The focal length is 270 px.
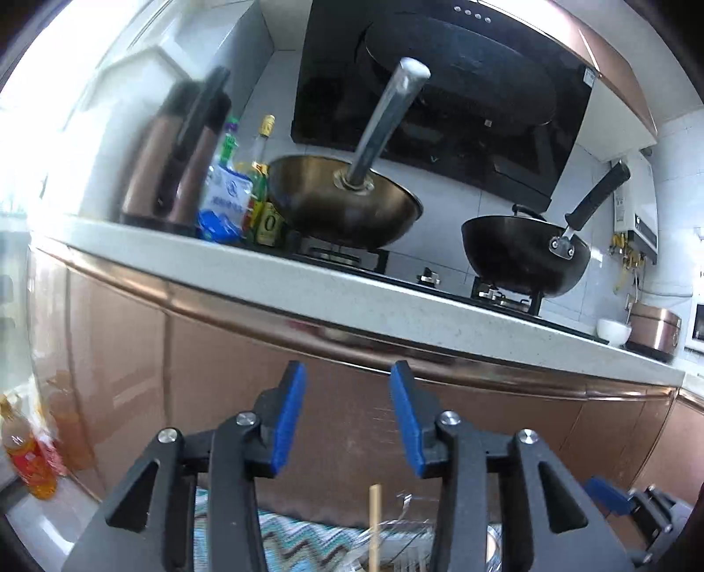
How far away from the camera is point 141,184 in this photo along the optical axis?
0.287 m

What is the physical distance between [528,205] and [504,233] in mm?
490

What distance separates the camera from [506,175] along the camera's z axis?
70.2 centimetres

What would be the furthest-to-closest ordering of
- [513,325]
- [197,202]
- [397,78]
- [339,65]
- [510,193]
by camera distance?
[510,193] → [339,65] → [197,202] → [513,325] → [397,78]

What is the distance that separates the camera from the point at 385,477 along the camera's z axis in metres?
0.271

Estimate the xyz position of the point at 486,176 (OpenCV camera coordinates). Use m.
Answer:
(0.446, -0.386, 0.727)

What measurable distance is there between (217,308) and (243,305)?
31mm

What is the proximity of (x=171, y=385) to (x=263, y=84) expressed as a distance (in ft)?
3.423

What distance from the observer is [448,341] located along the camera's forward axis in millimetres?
243

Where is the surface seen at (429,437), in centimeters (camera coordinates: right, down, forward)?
(2.5, 4.4, 7.3)

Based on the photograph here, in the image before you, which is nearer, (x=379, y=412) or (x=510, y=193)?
(x=379, y=412)

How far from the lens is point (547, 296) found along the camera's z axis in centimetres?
48.2

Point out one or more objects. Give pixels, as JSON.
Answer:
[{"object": "wooden chopstick", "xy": [374, 524]}, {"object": "clear glass pitcher", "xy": [409, 532]}]

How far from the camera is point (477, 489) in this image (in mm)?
48

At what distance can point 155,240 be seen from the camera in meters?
0.240

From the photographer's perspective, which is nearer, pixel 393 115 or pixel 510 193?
pixel 393 115

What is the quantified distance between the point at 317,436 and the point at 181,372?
0.565ft

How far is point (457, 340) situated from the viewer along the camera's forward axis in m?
0.242
